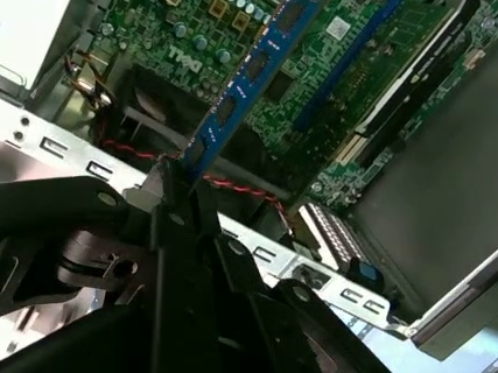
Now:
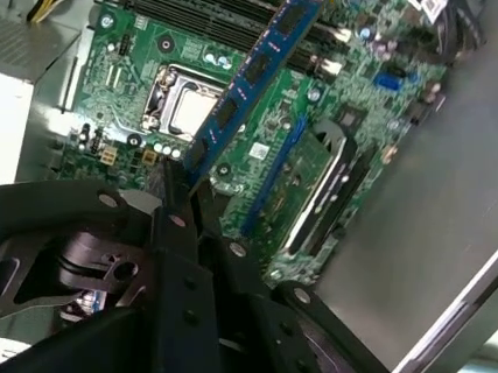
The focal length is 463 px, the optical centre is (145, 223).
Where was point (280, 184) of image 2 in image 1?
[360, 63]
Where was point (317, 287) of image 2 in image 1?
[357, 209]
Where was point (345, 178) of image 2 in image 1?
[424, 77]
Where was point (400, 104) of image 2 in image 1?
out of view
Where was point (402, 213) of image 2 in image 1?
[487, 116]
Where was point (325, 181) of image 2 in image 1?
[434, 41]
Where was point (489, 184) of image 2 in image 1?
out of view
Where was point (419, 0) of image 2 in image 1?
out of view
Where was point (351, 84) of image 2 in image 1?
out of view
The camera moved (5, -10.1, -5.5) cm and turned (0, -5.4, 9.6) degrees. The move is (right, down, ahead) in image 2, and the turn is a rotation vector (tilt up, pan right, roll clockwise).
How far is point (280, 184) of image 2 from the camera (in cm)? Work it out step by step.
Match in image 1: (360, 63)
Lens distortion: small
With the camera's turn undone = (360, 63) rotated by (0, 5.4, -9.6) degrees = (384, 16)
Parallax in y = 16 - 184 = -168 px
Pixels from centre = 16 - 223 = -207 px
Depth = (focal length * move down - pixels from centre * move ahead) / parallax = (463 * (-10.1) - (-207) * (-5.5)) / (-168) = (-4676.3 - 1138.5) / (-168) = -5814.8 / (-168) = 34.6 cm
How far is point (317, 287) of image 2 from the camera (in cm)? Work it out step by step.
Match in image 1: (357, 209)
Lens distortion: small
With the camera's turn undone = (357, 209) rotated by (0, 5.4, -9.6) degrees = (406, 168)
Parallax in y = 168 - 287 = -119 px
Pixels from centre = 168 - 223 = -55 px
Depth = (focal length * move down - pixels from centre * move ahead) / parallax = (463 * (-10.1) - (-55) * (-5.5)) / (-119) = (-4676.3 - 302.5) / (-119) = -4978.8 / (-119) = 41.8 cm
